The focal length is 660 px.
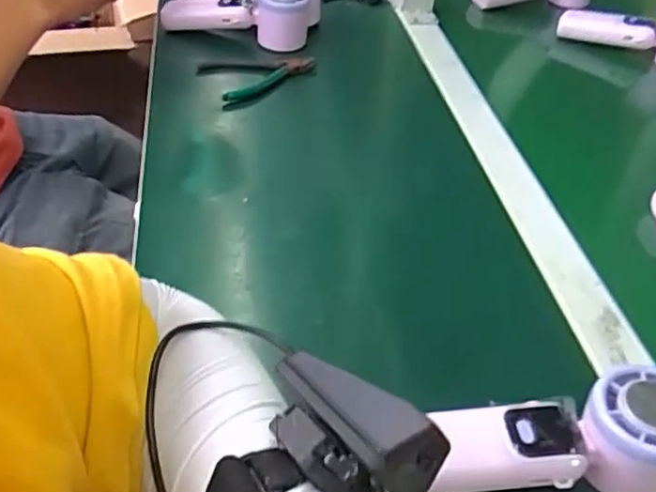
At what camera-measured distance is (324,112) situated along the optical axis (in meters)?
0.69

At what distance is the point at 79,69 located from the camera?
1.05 m

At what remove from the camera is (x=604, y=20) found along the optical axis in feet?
2.63

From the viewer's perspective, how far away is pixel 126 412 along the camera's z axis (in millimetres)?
254

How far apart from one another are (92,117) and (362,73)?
454mm

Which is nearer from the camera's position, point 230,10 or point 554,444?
point 554,444

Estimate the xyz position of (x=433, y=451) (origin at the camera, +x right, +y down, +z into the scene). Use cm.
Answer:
(3.5, 7.0, 22.8)

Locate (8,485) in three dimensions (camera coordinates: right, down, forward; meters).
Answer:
(-0.105, 0.078, 0.206)

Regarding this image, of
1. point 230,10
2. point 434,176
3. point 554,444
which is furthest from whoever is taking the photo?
point 230,10

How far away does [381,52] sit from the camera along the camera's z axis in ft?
2.57

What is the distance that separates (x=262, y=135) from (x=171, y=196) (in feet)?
0.48

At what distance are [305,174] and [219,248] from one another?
14.2 centimetres

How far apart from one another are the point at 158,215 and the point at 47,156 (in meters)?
0.40

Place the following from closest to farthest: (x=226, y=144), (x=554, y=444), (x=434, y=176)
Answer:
(x=554, y=444), (x=226, y=144), (x=434, y=176)

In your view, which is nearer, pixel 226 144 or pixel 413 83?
pixel 226 144

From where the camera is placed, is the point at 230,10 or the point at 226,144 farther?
the point at 230,10

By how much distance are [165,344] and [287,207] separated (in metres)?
0.35

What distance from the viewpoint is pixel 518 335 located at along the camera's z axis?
605 mm

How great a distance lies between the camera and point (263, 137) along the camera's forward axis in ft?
2.12

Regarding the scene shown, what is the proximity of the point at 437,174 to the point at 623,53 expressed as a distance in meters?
0.34

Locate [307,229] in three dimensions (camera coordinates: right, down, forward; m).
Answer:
(-0.023, -0.016, 0.638)

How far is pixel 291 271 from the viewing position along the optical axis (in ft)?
2.06

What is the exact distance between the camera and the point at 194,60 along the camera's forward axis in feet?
2.34
